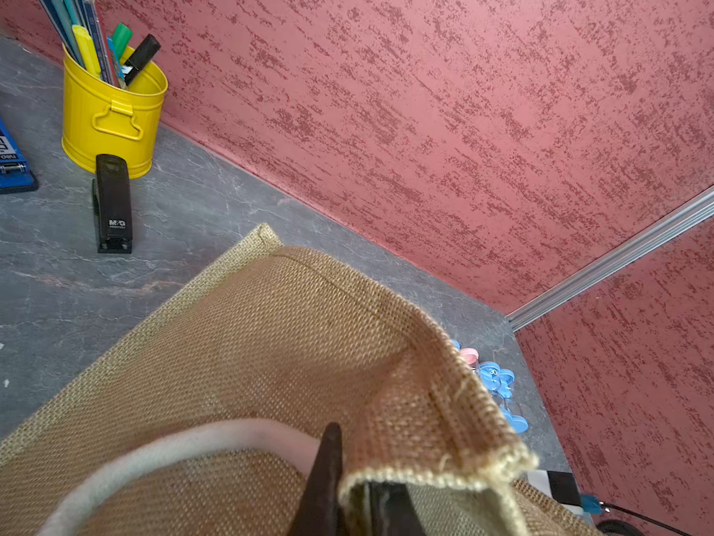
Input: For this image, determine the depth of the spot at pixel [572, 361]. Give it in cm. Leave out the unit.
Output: 74.3
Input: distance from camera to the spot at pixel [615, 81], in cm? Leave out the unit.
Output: 47.8
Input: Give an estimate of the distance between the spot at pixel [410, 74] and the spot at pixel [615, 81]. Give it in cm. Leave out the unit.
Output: 32.4
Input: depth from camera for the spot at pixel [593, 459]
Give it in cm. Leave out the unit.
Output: 64.2
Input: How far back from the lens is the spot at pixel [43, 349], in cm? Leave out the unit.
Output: 24.8
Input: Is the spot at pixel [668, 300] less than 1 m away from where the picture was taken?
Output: yes
